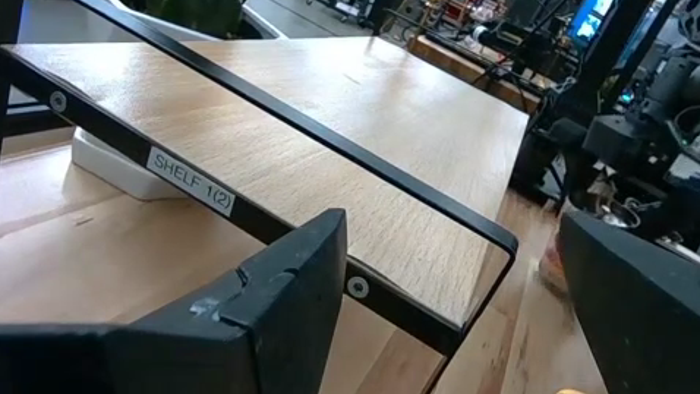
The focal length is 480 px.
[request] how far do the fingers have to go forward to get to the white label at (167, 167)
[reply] Around 60 millimetres.
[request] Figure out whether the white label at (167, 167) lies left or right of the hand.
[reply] Left.
